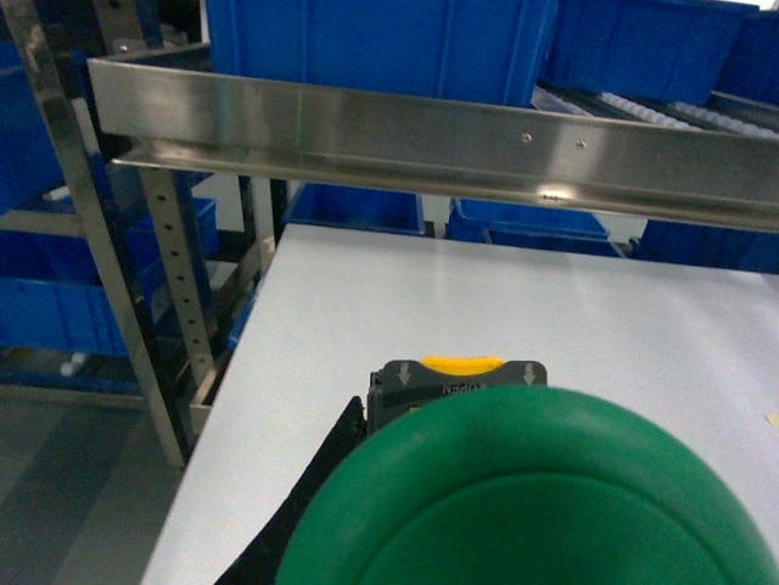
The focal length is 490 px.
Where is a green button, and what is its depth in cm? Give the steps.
Position in the image: (536, 495)
Edges: (323, 485), (726, 485)
Span in pixels = 726 - 323 = 403 px
Real span ≈ 5.6 cm
Distance from the camera = focal length × real span / span in pixels = 490 × 5.6 / 403 = 6.8 cm
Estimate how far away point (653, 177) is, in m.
0.53
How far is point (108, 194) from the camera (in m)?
0.70
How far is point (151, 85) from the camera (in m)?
0.47
